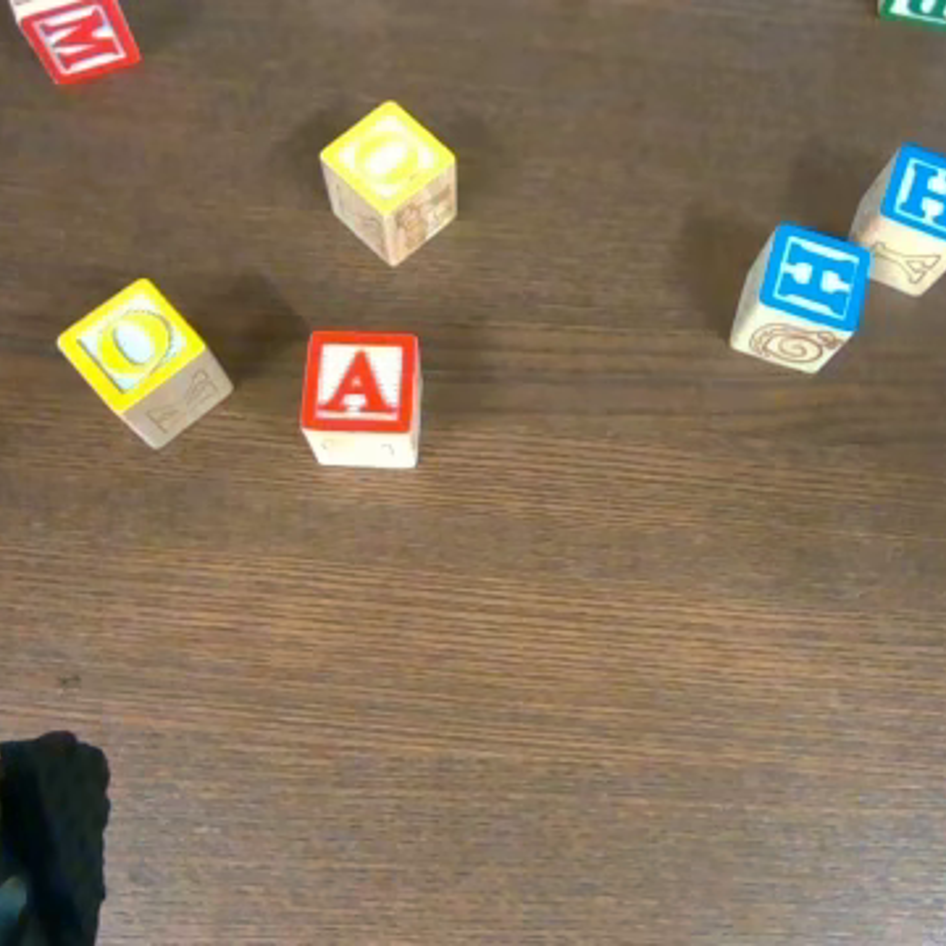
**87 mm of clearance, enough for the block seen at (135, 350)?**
yes

